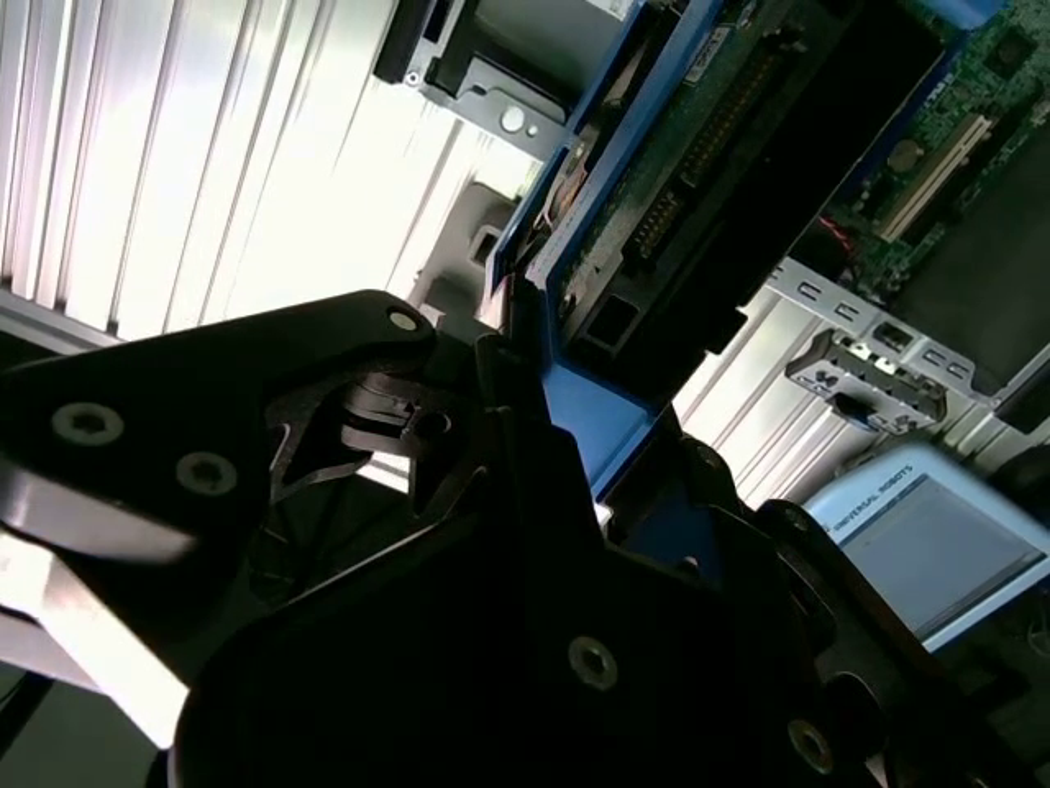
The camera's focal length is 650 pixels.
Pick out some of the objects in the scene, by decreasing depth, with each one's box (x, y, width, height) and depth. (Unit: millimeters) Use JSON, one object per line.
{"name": "green circuit board", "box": [825, 0, 225, 305], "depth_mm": 392}
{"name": "metal bracket", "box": [766, 258, 235, 149], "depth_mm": 303}
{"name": "metal bracket", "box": [374, 0, 249, 159], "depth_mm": 260}
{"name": "green circuit board", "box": [563, 0, 233, 302], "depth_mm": 119}

